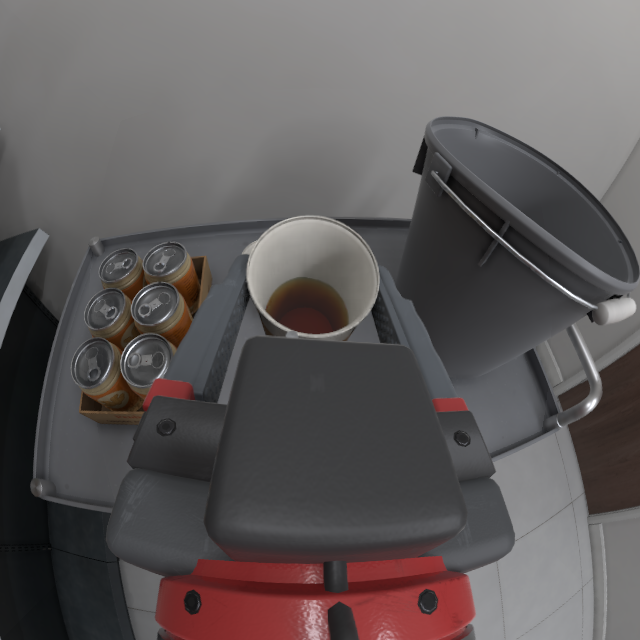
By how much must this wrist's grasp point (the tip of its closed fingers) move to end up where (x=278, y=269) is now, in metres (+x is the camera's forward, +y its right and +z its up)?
(0.009, -0.020, 0.003)

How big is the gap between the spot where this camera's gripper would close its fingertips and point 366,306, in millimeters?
46

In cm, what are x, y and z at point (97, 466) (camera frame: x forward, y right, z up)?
(25.9, -27.5, -18.1)

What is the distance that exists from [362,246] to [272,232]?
0.049 meters

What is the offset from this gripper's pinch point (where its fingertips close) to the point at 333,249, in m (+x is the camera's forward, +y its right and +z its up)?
(0.005, 0.013, 0.014)

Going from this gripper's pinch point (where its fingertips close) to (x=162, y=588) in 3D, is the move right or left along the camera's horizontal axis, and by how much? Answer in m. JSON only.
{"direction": "left", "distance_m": 0.022}

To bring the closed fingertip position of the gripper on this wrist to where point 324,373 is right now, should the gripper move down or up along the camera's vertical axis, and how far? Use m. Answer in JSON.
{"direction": "down", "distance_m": 0.035}

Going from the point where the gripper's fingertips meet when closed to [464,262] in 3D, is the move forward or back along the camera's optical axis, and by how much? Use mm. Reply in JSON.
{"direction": "forward", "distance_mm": 64}

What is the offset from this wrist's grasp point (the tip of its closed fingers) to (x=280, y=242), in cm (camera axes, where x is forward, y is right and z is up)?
(-0.5, -1.7, 1.6)

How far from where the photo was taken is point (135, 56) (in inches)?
14.73

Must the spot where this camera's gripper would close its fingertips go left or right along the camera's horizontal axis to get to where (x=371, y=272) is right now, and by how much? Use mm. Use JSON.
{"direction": "right", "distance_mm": 31}

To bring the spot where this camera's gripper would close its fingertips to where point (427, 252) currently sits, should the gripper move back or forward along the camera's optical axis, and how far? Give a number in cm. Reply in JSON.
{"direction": "forward", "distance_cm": 10.9}

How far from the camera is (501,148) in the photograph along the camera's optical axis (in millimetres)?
307

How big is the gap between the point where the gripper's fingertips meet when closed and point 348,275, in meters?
0.023

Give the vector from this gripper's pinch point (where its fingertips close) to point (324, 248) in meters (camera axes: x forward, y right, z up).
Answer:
(0.007, 0.007, 0.016)

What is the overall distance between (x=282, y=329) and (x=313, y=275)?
80 millimetres

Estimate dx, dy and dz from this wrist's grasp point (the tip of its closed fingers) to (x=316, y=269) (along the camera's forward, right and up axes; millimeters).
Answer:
(22, 2, 5)

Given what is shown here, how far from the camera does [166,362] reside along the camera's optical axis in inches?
10.10

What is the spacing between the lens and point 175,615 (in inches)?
0.91
